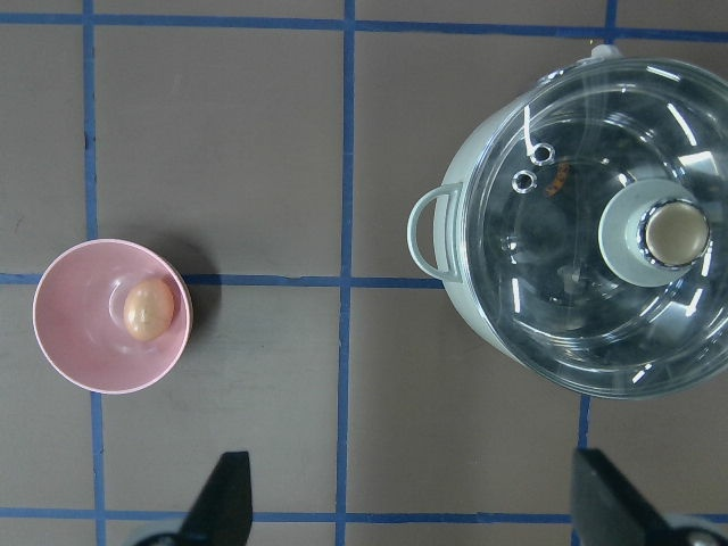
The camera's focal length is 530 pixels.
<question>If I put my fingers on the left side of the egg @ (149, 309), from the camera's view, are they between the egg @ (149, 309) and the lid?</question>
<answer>no</answer>
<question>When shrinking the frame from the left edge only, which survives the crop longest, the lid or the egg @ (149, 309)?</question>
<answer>the lid</answer>
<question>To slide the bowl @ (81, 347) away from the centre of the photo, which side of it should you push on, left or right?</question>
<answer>right</answer>
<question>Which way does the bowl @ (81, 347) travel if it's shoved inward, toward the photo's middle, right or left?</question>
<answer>right</answer>
